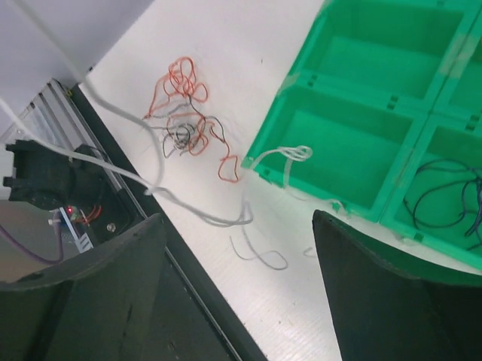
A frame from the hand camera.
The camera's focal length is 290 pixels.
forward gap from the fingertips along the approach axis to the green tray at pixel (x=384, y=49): 30 centimetres.
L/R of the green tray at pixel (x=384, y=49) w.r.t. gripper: Right.
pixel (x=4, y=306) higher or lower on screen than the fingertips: Lower.
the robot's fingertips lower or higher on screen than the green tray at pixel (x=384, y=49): Lower.
